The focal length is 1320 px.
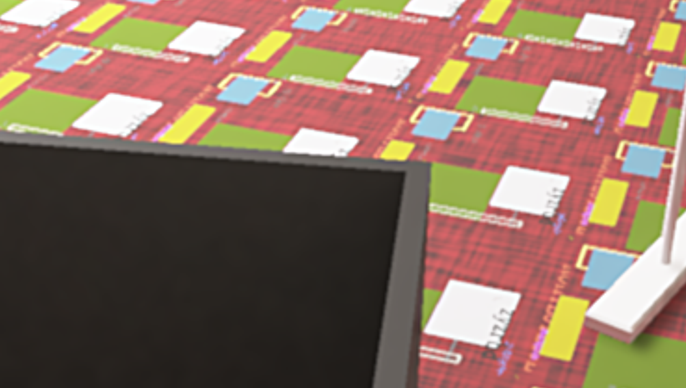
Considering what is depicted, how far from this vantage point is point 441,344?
0.76 meters

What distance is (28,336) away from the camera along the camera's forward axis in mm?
540

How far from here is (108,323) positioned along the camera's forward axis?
1.746ft

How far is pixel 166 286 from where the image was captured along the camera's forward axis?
520mm

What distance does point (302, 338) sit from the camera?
1.723 ft

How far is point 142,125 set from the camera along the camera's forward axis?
3.263ft
